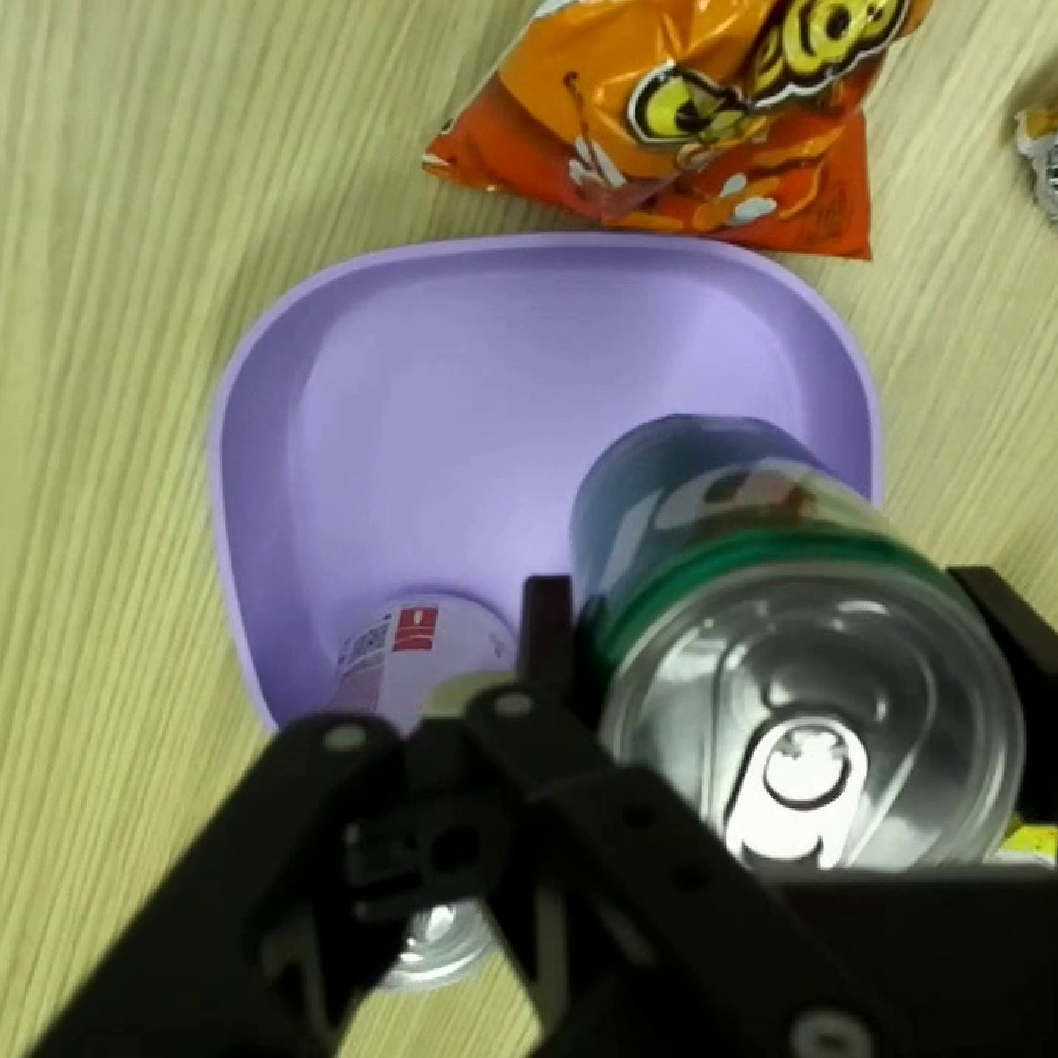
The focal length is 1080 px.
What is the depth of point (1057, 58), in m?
0.278
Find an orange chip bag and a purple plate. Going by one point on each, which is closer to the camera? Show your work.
Orange chip bag: pixel (661, 115), depth ≈ 22.9 cm
Purple plate: pixel (440, 379), depth ≈ 30.9 cm
Comparison: 22.9 < 30.9
Closer: orange chip bag
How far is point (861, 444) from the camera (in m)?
0.296
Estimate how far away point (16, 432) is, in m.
0.315
